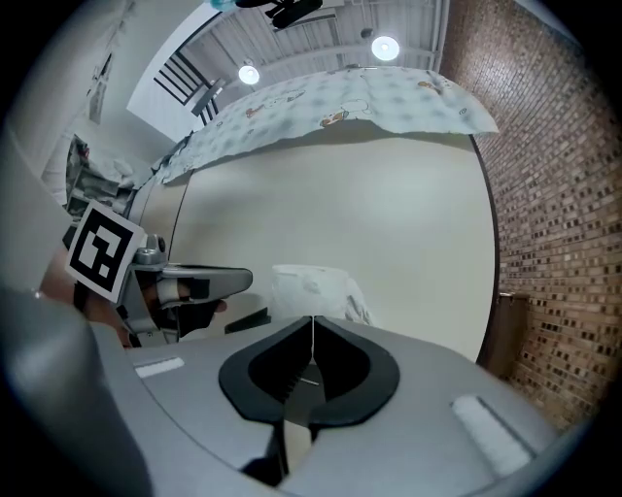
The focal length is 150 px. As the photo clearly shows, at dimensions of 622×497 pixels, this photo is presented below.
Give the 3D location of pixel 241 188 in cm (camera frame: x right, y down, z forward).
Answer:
(-18.1, -14.1, 33.5)

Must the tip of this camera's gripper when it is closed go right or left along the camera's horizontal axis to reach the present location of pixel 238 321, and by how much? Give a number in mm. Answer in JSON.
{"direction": "left", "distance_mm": 99}

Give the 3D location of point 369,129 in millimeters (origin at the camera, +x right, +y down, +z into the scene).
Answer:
(121, -248, 256)

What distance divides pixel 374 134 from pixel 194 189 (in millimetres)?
582

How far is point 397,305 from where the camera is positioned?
0.641ft

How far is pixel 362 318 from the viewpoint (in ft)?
0.678

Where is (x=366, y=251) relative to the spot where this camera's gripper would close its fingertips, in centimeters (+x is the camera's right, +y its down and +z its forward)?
(9.1, -4.2, 11.6)

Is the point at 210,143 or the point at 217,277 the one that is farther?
the point at 210,143

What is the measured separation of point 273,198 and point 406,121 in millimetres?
335

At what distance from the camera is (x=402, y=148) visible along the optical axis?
23.1cm

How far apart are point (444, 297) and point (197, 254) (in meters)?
0.556

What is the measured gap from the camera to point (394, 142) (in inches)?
9.37

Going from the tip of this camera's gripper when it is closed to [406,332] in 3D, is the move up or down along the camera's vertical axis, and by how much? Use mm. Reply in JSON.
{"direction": "down", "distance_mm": 82}

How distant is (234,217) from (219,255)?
99mm

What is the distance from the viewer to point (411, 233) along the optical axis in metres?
0.206

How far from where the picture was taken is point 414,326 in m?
0.181

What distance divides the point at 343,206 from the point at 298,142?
20.6 centimetres

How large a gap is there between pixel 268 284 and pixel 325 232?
142mm

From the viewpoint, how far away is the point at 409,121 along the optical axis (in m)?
0.223

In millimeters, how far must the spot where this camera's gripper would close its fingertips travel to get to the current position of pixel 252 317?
147

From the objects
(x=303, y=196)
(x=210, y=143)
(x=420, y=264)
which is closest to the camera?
(x=420, y=264)

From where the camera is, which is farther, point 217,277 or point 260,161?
point 260,161

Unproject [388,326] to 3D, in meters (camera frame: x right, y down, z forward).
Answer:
(0.114, 0.125, 0.193)

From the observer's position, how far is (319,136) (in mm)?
292

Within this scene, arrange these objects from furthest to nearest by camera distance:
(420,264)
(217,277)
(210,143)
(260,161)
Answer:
(210,143) → (260,161) → (420,264) → (217,277)

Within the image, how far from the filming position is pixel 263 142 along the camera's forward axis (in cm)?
32.5
